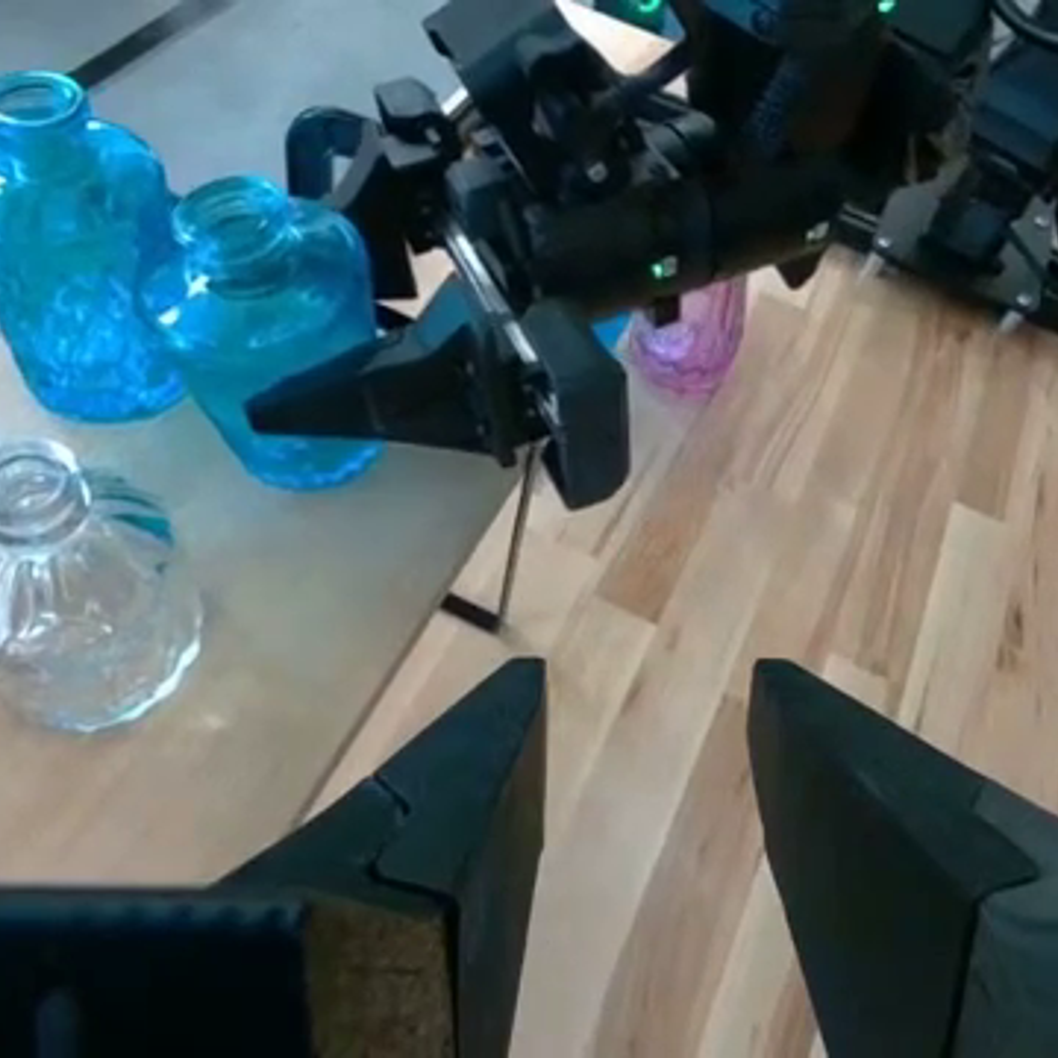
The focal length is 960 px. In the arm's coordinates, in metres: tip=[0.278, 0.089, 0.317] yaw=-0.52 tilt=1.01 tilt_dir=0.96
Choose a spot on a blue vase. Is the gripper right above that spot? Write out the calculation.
Blue vase: at (57, 192)
Where the gripper would land: below the image
Error right in the image ≈ -0.154 m
Error up in the image ≈ 0.201 m
Image right, in the arm's axes = (cos(yaw), sin(yaw)) = (cos(-0.52), sin(-0.52)) = (0.868, -0.497)
Image up, in the arm's axes = (-sin(yaw), cos(yaw)) = (0.497, 0.868)
Move = error right × image right + error up × image up = -0.154 × (0.868, -0.497) + 0.201 × (0.497, 0.868) = (-0.034, 0.251) m
Goal = tip + move = (0.278, 0.089) + (-0.034, 0.251) = (0.244, 0.340) m
Distance to move = √((-0.034)² + 0.251²) = 0.253 m
Lined up (within 0.02 m)? 0.253 ≥ 0.02, so no
